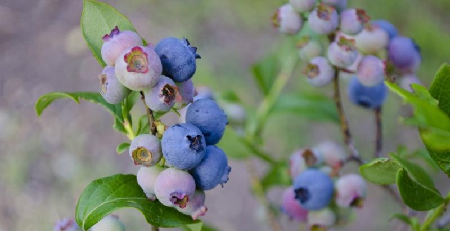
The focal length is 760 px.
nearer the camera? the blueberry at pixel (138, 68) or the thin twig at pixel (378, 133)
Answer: The blueberry.
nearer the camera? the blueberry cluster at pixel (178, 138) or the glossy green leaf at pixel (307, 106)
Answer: The blueberry cluster.
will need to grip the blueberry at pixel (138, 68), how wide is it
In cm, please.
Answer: 1.3 centimetres.
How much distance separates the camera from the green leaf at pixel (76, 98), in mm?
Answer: 232 millimetres.
